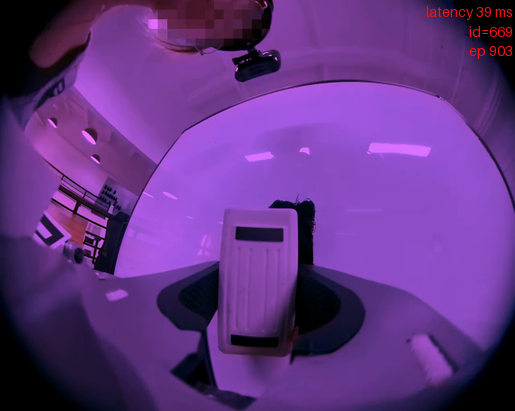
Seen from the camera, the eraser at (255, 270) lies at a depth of 2.9 inches.
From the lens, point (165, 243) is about 7.8 inches away.
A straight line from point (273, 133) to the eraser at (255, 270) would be 8.5 inches long.
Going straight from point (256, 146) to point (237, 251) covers 7.2 inches.
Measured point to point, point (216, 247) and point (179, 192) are 7.3 inches apart.
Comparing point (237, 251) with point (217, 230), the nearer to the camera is point (237, 251).
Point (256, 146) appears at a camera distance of 7.9 inches.
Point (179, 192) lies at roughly 9.9 inches from the camera.
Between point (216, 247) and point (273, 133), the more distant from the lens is point (273, 133).
